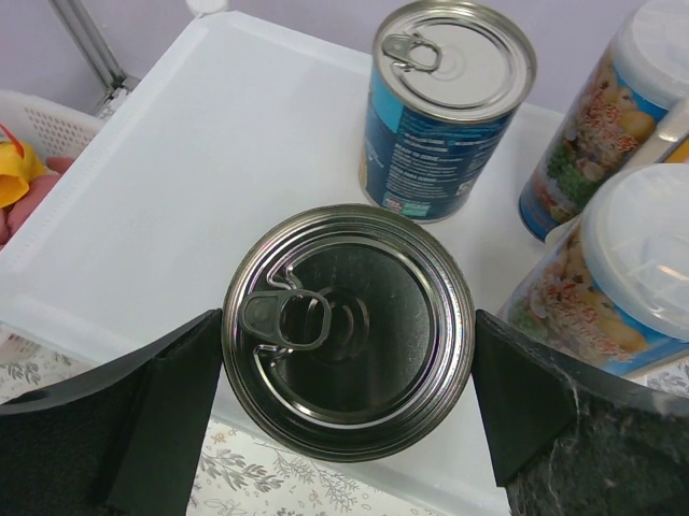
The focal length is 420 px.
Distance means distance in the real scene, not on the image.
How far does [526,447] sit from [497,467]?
25 millimetres

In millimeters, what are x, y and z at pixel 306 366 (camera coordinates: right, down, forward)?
(-13, 32, 132)

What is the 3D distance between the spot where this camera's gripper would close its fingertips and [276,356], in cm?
3.0

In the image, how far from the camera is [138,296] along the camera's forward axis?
0.855 ft

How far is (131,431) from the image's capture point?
0.08m

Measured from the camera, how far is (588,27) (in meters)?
0.38

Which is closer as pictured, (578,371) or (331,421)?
(578,371)

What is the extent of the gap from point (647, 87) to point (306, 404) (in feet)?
0.63

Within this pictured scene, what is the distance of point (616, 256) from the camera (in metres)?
0.14

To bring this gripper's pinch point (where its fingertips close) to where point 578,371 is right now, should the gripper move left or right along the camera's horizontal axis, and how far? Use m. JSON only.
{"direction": "right", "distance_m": 0.049}

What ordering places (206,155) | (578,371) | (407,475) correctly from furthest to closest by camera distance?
(206,155) → (407,475) → (578,371)

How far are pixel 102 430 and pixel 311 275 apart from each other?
78 mm

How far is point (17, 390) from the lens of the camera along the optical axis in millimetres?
520

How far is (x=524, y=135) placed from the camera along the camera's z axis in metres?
0.33

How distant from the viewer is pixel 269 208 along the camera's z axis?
0.30 metres

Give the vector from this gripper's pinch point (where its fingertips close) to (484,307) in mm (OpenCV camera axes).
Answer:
(89, 11, 124)

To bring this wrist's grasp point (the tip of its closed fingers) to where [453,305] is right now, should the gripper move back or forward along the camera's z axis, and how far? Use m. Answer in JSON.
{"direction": "back", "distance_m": 0.018}

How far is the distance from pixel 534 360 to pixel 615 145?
16.5 cm

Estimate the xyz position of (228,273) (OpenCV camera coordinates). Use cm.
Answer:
(-7.8, 0.7, 27.3)

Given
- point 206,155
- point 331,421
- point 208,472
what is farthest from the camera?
point 208,472

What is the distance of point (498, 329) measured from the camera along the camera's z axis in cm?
11.8

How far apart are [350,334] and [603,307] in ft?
0.29

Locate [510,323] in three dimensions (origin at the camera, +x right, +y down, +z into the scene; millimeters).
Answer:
(82, 30, 213)

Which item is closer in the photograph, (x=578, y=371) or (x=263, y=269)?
(x=578, y=371)

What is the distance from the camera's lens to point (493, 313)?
271mm
